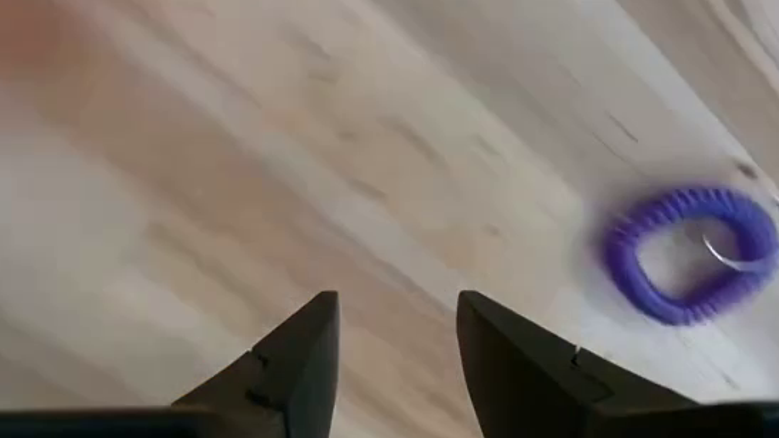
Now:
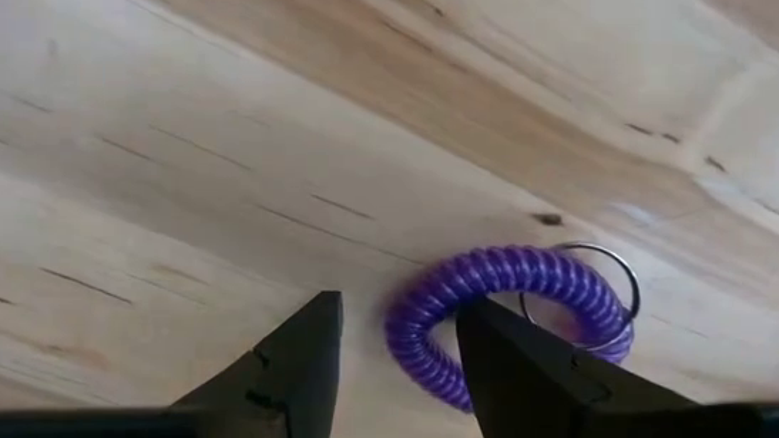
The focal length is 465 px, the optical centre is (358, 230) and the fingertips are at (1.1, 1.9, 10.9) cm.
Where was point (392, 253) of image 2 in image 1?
[639, 172]
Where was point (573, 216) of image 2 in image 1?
[761, 170]
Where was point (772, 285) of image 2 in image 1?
out of view
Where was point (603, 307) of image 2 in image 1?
[758, 238]
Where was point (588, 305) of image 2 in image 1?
[748, 235]
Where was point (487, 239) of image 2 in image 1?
[702, 174]
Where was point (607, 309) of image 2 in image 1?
[762, 240]
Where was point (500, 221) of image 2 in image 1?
[715, 163]
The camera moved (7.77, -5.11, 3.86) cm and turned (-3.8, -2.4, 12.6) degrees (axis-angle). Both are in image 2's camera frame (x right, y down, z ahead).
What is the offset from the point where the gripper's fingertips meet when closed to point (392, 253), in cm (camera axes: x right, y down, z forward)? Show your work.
Match in image 1: (639, 172)
Lens distortion: small
With the camera's turn undone = (639, 172) rotated by (3.8, 2.4, -12.6) degrees = (647, 74)
Disparity in x = 647 − 392 = 255 px
Pixels from centre = 647 − 358 = 289 px
Depth = (focal length × move right − pixels from centre × move ahead) ÷ disparity = (465 × 7.77 − 289 × 3.86) ÷ 255 = (3613.05 − 1115.54) ÷ 255 = 2497.51 ÷ 255 = 9.8 cm
Right of the camera = (x − centre x) × depth ÷ focal length = (392 − 358) × 9.8 ÷ 465 = 0.7 cm
Down from the camera = (y − centre y) × depth ÷ focal length = (253 − 230) × 9.8 ÷ 465 = 0.5 cm
Offset = (right, down, depth) − fingertips = (0.7, 0.5, 9.8) − (1.1, 1.9, 10.9) = (-0.4, -1.4, -1.1) cm
Between the fingers? maybe
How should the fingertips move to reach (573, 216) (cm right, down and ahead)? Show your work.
Match in image 1: (761, 170)
Lens distortion: small
With the camera's turn undone = (761, 170) rotated by (3.8, 2.4, -12.6) degrees = (776, 42)
Disparity in x = 776 − 573 = 203 px
Pixels from centre = 776 − 358 = 418 px
Depth = (focal length × move right − pixels from centre × move ahead) ÷ disparity = (465 × 7.77 − 418 × 3.86) ÷ 203 = (3613.05 − 1613.48) ÷ 203 = 1999.57 ÷ 203 = 9.9 cm
Right of the camera = (x − centre x) × depth ÷ focal length = (573 − 358) × 9.9 ÷ 465 = 4.6 cm
Down from the camera = (y − centre y) × depth ÷ focal length = (216 − 230) × 9.9 ÷ 465 = -0.3 cm
Offset = (right, down, depth) − fingertips = (4.6, -0.3, 9.9) − (1.1, 1.9, 10.9) = (3.5, -2.2, -1.0) cm
Between the fingers? no
